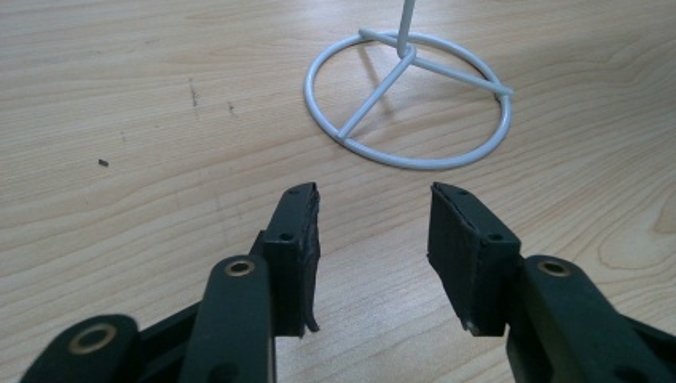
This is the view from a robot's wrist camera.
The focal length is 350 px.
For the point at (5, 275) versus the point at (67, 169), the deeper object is the point at (67, 169).
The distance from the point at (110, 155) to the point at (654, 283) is 29 centimeters.
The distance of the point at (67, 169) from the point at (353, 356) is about 18 centimeters.
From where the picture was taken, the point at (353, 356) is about 14 centimeters away.
